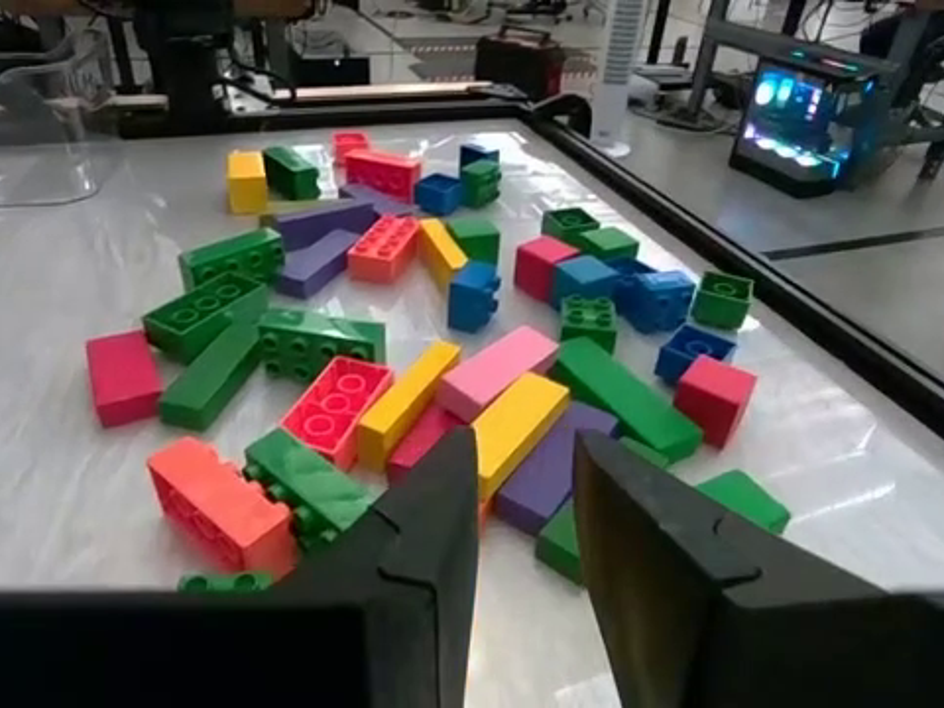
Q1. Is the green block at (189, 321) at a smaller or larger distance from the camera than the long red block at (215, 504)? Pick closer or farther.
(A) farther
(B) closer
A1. (A)

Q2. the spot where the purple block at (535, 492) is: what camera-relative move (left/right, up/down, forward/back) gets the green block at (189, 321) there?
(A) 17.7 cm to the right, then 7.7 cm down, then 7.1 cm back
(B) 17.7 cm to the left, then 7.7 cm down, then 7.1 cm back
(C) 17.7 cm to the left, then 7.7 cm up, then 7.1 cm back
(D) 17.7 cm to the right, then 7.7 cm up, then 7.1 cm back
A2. (A)

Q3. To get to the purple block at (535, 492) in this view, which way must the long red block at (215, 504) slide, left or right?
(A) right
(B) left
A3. (A)

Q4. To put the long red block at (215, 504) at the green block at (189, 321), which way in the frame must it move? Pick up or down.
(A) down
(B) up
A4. (B)

